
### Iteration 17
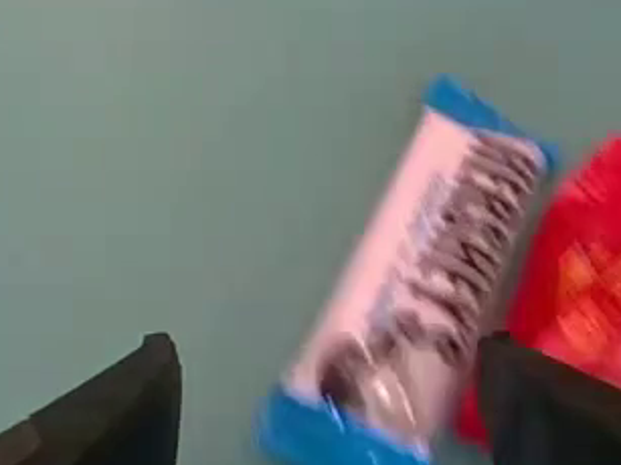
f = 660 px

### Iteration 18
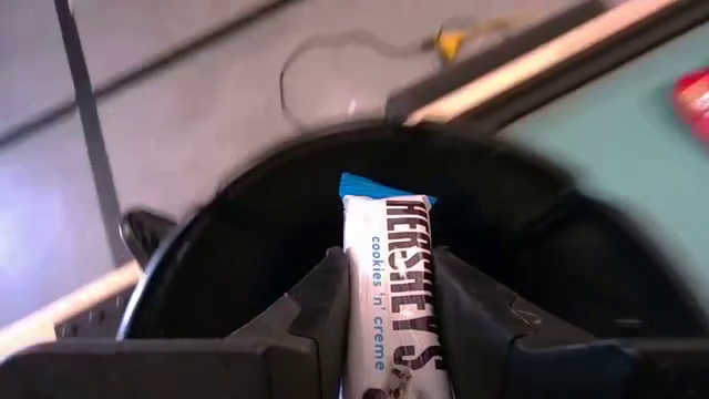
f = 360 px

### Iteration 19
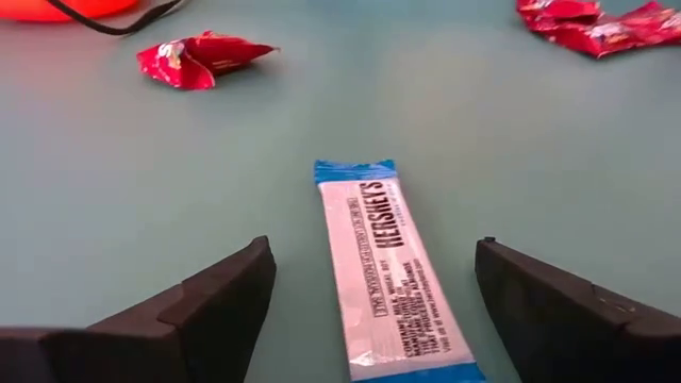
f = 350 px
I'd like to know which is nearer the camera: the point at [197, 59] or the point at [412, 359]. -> The point at [412, 359].
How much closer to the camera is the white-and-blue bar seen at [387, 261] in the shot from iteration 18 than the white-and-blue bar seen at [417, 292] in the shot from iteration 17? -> 1.1in.
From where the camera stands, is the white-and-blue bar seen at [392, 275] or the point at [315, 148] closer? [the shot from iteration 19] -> The white-and-blue bar seen at [392, 275].
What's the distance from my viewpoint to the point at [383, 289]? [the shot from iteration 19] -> About 3.9in.
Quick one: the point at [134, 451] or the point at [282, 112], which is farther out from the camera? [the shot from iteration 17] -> The point at [282, 112].
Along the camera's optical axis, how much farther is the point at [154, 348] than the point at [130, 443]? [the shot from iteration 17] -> About 0.8in.
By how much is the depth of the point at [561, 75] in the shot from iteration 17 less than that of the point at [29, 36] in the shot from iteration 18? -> 55.0in.
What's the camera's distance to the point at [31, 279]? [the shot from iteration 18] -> About 48.6in.
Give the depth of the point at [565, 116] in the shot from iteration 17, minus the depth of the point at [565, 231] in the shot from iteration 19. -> 1.2in.
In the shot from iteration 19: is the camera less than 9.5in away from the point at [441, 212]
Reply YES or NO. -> YES.
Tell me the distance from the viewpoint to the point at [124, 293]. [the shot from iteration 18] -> About 9.4in.
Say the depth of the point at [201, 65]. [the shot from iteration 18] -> About 54.2in.
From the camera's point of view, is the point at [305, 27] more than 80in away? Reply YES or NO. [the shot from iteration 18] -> NO.
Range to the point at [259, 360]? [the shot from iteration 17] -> About 4.8in.
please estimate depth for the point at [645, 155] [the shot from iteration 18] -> About 9.1in.
